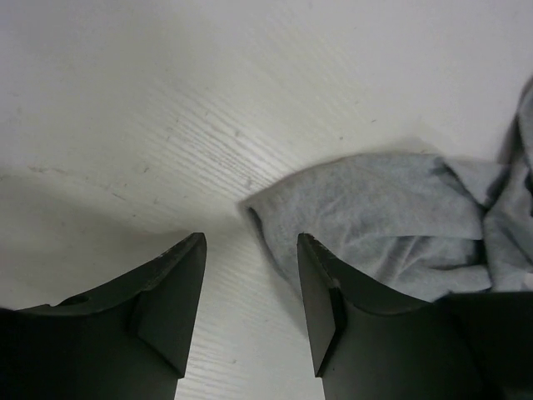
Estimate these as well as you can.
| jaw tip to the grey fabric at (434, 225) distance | 15.4 centimeters. |
